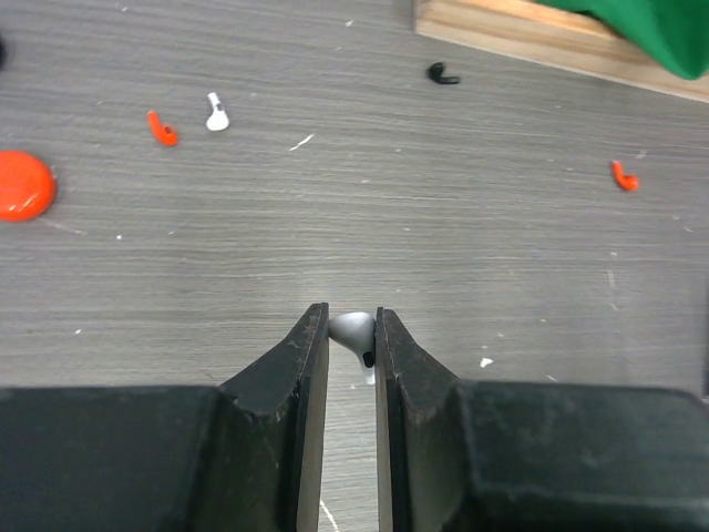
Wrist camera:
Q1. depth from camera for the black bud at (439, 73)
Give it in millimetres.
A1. 387 millimetres.

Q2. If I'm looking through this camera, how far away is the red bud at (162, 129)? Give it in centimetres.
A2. 32.8 centimetres.

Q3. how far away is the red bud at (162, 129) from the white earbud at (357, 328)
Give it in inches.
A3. 10.5 inches.

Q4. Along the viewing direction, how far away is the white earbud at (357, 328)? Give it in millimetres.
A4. 145 millimetres.

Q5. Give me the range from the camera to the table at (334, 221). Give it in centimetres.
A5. 35.6 centimetres.

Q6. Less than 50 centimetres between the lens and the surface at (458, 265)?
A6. Yep.

